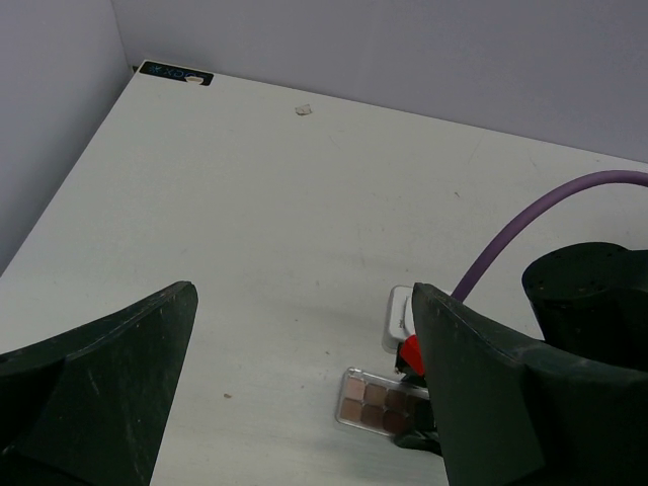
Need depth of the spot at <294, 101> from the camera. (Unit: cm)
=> About 63 cm.
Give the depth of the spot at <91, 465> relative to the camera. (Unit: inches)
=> About 3 in.
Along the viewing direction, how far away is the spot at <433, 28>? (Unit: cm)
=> About 56 cm.
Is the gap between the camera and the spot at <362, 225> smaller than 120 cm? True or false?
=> True.
